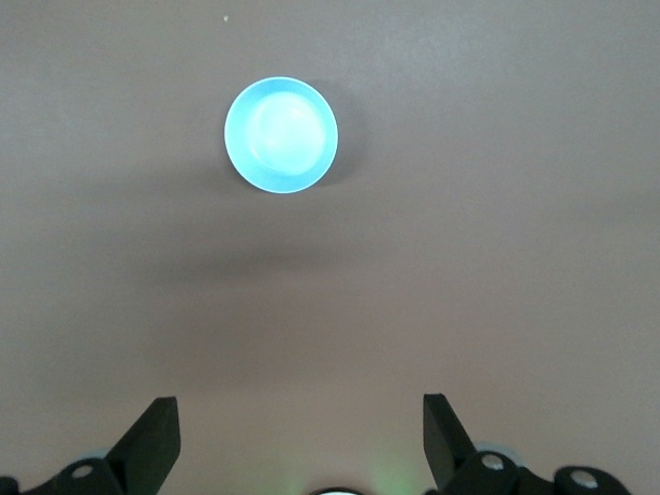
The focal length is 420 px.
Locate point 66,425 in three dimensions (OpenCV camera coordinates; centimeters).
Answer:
(-40.1, 27.1, 62.1)

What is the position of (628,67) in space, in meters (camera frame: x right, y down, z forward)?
(0.325, -0.197, 0.451)

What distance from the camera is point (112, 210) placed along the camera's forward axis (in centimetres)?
51.3

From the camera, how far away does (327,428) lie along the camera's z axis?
24.17 inches

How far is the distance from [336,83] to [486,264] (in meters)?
0.288

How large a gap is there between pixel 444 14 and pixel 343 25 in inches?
4.22

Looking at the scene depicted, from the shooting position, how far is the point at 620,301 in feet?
1.768

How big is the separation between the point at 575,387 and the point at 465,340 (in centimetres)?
18.1

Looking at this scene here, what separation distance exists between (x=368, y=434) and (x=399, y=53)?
0.517 metres

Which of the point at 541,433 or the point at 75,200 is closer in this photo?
the point at 75,200

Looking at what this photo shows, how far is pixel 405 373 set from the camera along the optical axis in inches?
22.85

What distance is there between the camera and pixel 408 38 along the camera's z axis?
447 millimetres

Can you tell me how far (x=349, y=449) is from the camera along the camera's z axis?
0.626 metres

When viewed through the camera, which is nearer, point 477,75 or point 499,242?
point 477,75

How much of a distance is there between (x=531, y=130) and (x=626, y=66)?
0.114 m

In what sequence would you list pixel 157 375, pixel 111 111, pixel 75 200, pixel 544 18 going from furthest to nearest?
1. pixel 157 375
2. pixel 75 200
3. pixel 111 111
4. pixel 544 18

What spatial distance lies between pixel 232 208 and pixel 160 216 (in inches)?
3.60

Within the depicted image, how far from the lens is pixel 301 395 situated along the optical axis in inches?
23.45

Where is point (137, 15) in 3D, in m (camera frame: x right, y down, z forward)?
(-0.207, -0.249, 0.443)

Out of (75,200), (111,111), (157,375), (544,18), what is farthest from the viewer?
(157,375)

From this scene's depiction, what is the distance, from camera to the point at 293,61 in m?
0.457

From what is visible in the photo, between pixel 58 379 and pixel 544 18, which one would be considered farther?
pixel 58 379

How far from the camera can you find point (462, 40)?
17.55 inches
